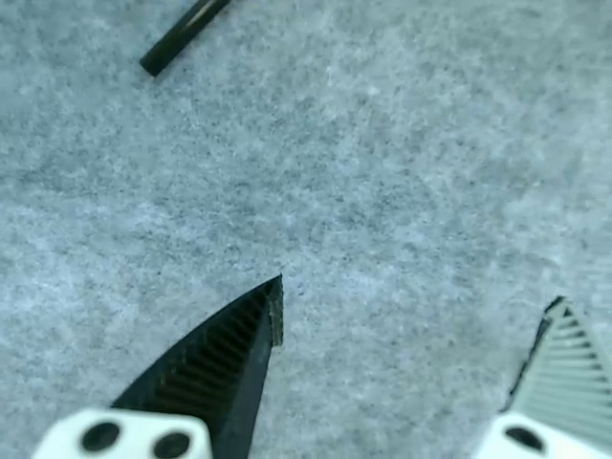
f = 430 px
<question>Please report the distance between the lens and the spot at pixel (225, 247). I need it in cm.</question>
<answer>12.2 cm</answer>
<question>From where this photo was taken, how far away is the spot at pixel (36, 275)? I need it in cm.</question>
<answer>12.5 cm</answer>
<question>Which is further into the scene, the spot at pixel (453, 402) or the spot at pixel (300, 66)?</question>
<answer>the spot at pixel (453, 402)</answer>
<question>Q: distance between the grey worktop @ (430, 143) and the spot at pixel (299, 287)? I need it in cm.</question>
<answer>5.4 cm</answer>
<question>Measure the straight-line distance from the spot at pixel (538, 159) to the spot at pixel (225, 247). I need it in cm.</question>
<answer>8.8 cm</answer>
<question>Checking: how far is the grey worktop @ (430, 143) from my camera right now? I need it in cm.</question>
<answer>11.4 cm</answer>
